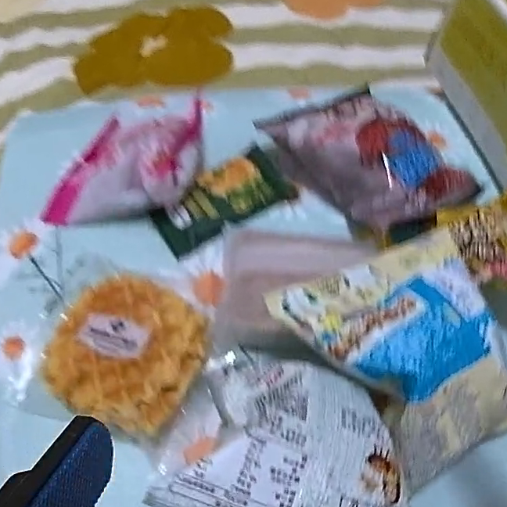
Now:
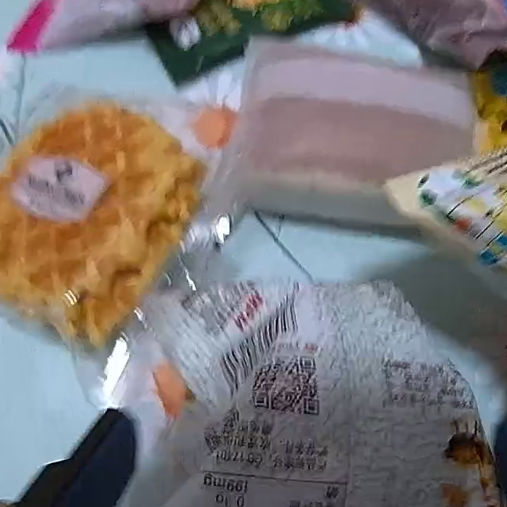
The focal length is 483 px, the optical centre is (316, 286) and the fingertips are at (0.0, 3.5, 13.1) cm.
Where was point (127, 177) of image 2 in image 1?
[163, 330]
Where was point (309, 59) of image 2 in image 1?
[269, 243]
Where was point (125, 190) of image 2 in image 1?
[162, 338]
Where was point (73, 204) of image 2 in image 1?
[129, 347]
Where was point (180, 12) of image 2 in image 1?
[174, 202]
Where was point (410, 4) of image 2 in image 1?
[336, 185]
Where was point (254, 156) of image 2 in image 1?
[239, 311]
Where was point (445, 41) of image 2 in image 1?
[361, 214]
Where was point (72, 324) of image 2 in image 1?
[133, 423]
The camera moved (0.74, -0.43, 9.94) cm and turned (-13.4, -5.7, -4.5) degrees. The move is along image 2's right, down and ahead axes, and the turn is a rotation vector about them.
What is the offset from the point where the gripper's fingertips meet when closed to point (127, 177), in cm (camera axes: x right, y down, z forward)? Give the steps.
In image 1: (163, 330)
Lens distortion: significant, but it mostly cancels in the depth
With the camera's turn undone = (163, 330) rotated by (13.4, 5.7, 4.5) degrees = (215, 207)
Parallax in x = 215 - 127 = 88 px
Pixels from centre = 215 - 316 = -101 px
Depth = (focal length × move right - pixels from centre × move ahead) / parallax = (483 × 0.74 - (-101) × 9.94) / 88 = (357.42 - (-1003.94)) / 88 = 1361.36 / 88 = 15.5 cm
Right of the camera ≈ -6.5 cm
Down from the camera ≈ -3.8 cm
From the fingertips = (right, down, depth) - fingertips = (-6.5, -3.8, 15.5) - (0.0, 3.5, 13.1) = (-6.5, -7.3, 2.4) cm
Between the fingers? no
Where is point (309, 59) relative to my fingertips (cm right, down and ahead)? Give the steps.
In image 1: (269, 243)
Lens distortion: too large to triangulate
Depth ≈ 17.2 cm
Right of the camera ≈ -0.3 cm
Down from the camera ≈ -8.8 cm
From the fingertips = (right, down, depth) - fingertips = (-0.3, -8.8, 17.2) - (0.0, 3.5, 13.1) = (-0.3, -12.3, 4.1) cm
Between the fingers? no
